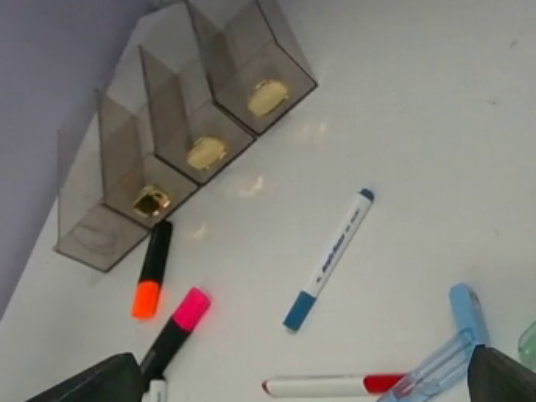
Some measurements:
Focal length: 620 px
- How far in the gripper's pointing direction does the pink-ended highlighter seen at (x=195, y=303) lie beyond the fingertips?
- The pink-ended highlighter seen at (x=195, y=303): 25.2 centimetres.
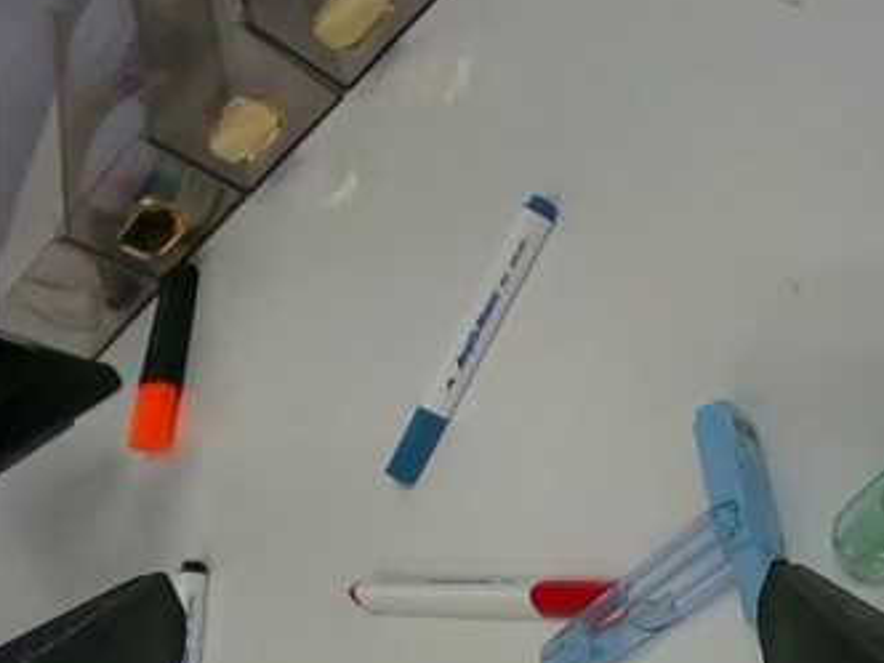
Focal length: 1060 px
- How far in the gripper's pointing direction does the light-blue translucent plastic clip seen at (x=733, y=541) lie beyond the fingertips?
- The light-blue translucent plastic clip seen at (x=733, y=541): 8.7 centimetres.
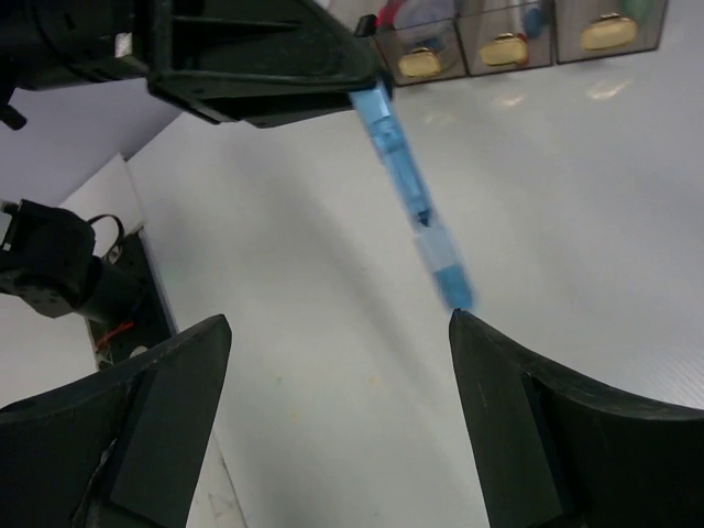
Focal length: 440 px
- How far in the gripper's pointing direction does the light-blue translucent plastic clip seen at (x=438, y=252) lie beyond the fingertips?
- The light-blue translucent plastic clip seen at (x=438, y=252): 3.4 centimetres.
